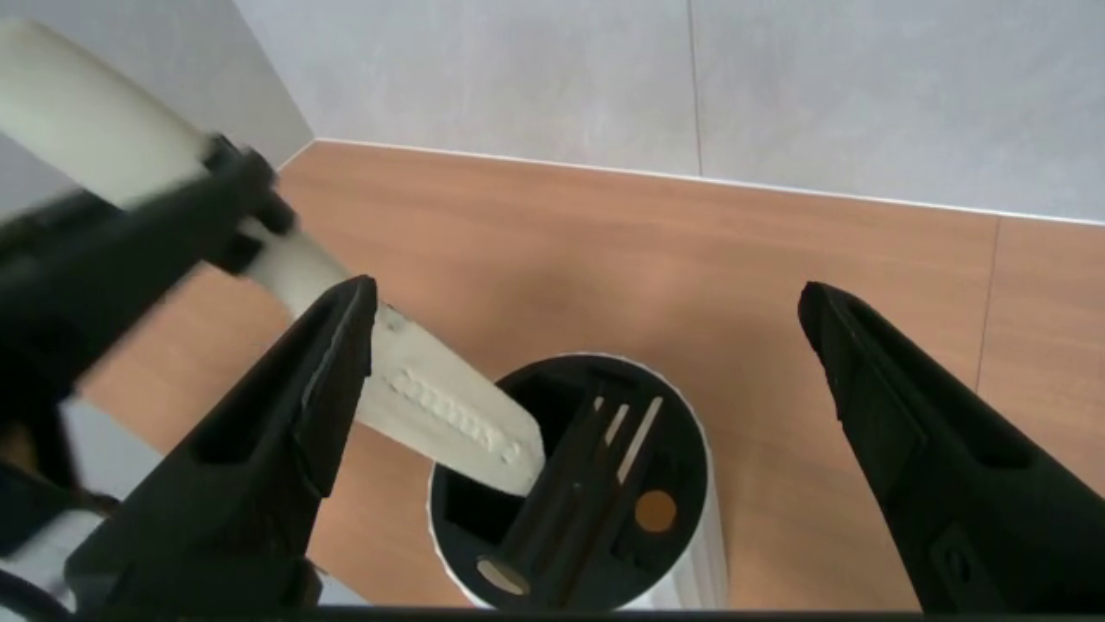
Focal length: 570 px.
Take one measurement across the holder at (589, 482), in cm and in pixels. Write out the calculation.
Real size ≈ 14.3 cm
Edges: (429, 482), (708, 482)
Size in pixels = 708 − 429 = 279 px
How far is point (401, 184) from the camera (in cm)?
99.3
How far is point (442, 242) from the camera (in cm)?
84.8
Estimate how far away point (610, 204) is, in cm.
80.4
